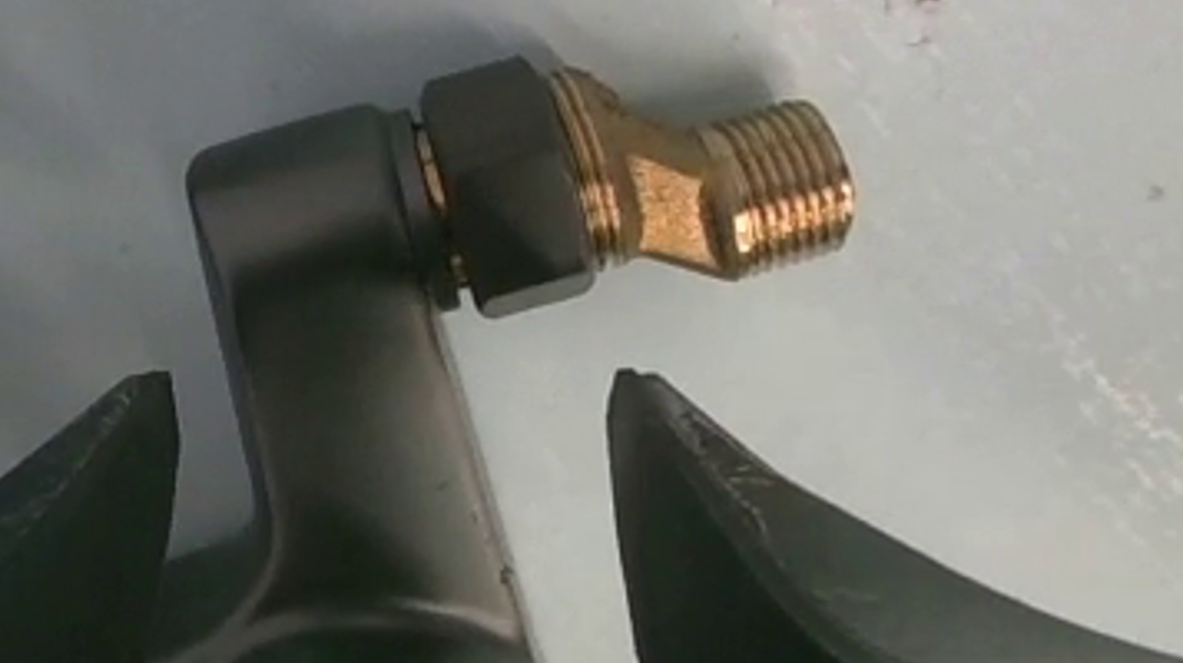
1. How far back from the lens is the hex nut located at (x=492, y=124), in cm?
Around 15.3 cm.
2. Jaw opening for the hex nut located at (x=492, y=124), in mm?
Around 15 mm.
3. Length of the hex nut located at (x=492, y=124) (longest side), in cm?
Around 3.0 cm.
